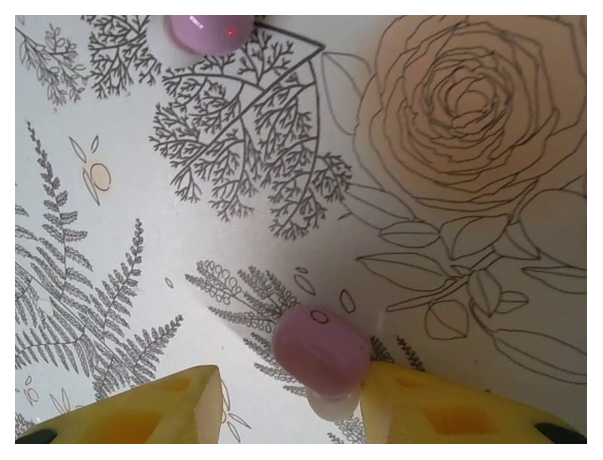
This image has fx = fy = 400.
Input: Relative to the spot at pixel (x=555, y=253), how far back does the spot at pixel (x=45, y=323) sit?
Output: around 2.5 inches
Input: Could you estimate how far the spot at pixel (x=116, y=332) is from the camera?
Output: around 4.8 inches
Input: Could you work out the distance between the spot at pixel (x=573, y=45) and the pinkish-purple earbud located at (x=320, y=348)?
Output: around 2.7 inches
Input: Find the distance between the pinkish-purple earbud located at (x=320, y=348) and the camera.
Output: around 3.3 inches
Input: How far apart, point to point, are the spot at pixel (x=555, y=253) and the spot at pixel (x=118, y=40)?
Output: around 4.0 inches
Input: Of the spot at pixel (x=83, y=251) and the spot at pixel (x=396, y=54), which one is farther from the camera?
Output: the spot at pixel (x=83, y=251)
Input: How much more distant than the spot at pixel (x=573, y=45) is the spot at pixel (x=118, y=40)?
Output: around 1.1 inches
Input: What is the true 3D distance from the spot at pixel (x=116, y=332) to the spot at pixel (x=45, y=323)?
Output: around 1.3 inches
